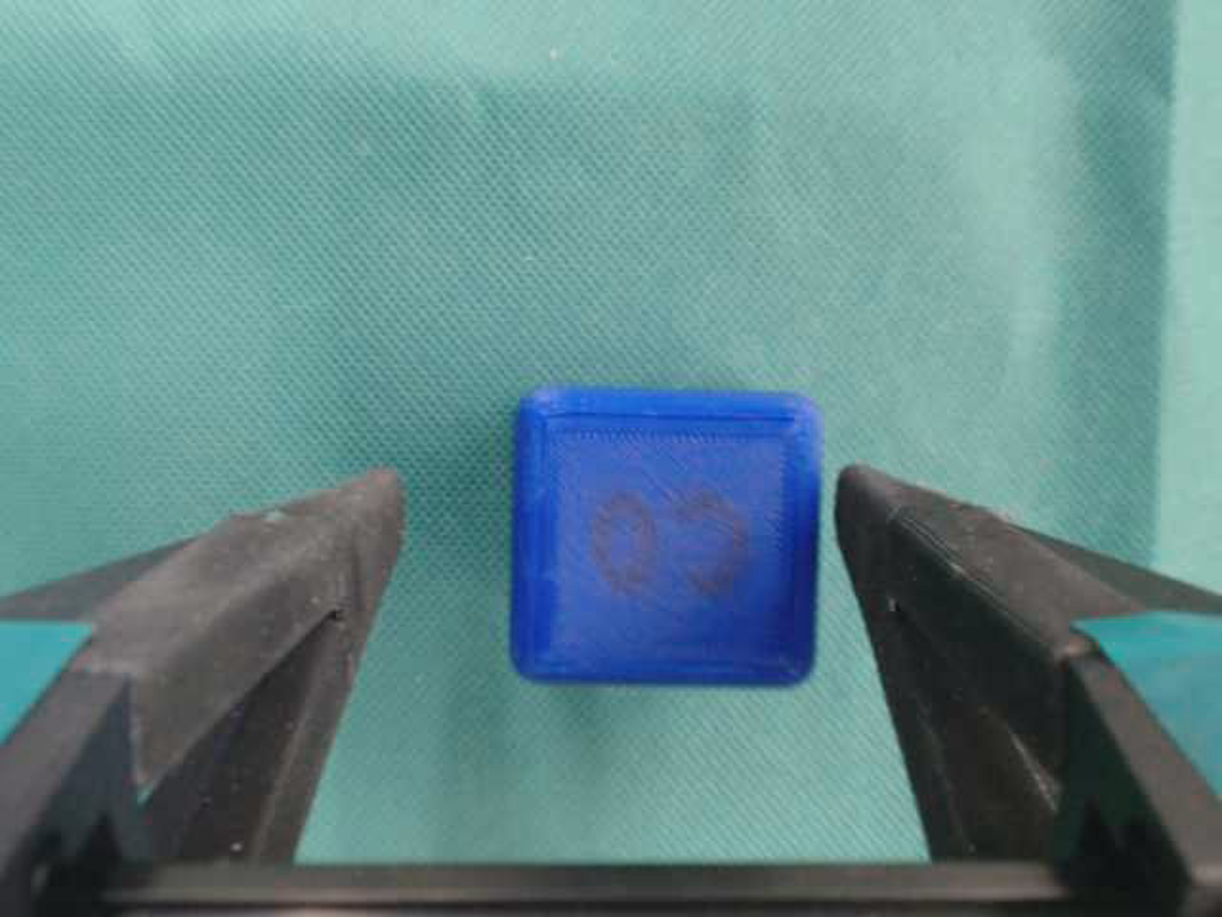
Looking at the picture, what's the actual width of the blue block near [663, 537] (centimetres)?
3.9 cm
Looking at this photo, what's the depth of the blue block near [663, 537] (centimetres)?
15.3 cm
